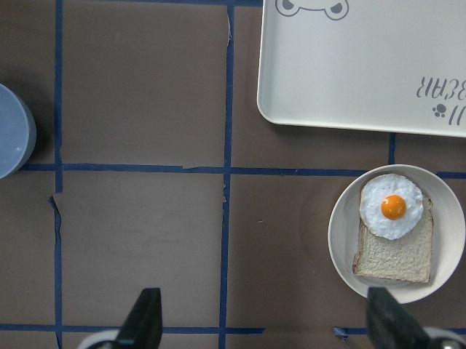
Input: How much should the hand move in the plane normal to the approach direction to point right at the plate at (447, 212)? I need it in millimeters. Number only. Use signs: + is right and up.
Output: (287, -31)
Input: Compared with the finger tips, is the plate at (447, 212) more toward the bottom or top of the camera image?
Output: top
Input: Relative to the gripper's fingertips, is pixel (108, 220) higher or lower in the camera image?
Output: higher
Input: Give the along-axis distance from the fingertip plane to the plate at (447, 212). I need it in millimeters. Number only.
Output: 319
